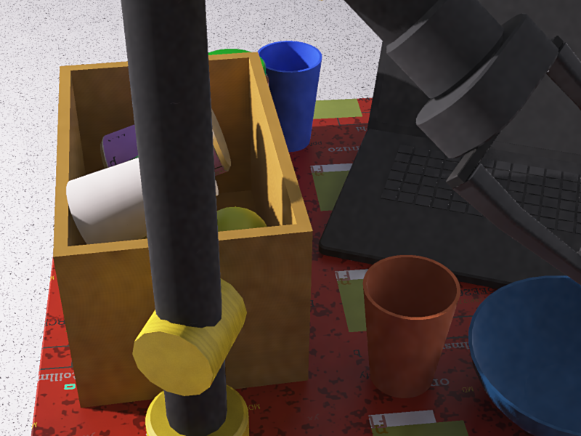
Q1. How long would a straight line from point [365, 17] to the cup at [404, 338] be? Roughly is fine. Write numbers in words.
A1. Fourteen inches.

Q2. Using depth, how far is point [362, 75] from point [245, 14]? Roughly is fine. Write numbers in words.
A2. Twenty inches.

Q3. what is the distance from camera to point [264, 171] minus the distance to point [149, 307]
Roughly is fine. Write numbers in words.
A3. Six inches.

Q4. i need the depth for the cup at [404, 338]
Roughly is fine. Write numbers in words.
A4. Thirty-one inches.

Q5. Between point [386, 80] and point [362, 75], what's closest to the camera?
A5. Point [386, 80].

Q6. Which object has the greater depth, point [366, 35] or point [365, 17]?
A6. Point [366, 35].

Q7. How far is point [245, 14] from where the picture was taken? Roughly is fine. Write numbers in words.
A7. One hundred sixteen inches.

